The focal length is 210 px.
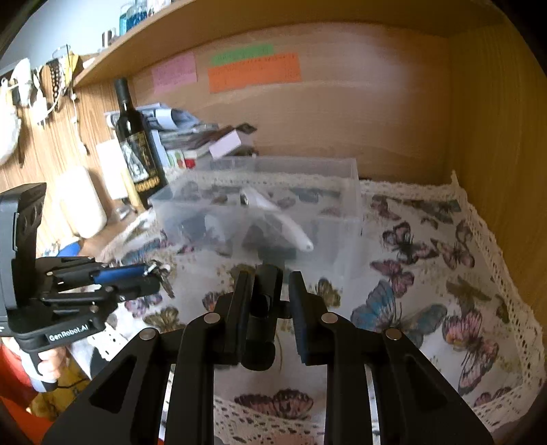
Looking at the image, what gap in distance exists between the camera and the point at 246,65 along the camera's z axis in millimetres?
340

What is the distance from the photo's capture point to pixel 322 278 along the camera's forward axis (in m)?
0.209

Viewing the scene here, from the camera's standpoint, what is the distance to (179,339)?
69 millimetres

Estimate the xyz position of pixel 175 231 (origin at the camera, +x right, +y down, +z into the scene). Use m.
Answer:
(-0.126, 0.006, 0.267)

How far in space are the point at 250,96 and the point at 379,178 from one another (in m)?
0.324

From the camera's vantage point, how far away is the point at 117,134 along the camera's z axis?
0.303 m

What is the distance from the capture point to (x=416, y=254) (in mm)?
211

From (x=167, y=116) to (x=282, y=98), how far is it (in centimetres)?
23.1

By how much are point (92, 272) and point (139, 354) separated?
13.6 centimetres

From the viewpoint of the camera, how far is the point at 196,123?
42.9cm

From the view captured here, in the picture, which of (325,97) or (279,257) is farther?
(325,97)

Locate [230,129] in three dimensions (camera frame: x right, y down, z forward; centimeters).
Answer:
(-7.7, -19.8, 39.3)

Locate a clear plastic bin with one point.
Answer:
[273,205]

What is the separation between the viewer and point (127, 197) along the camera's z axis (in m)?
0.458

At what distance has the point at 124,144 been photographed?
0.309 meters

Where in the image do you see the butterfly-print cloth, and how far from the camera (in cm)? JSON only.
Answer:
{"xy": [427, 246], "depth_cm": 21.6}

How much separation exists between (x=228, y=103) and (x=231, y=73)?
0.238 feet

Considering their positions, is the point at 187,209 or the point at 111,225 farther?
the point at 111,225

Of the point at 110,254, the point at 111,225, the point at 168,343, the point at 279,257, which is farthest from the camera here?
the point at 111,225
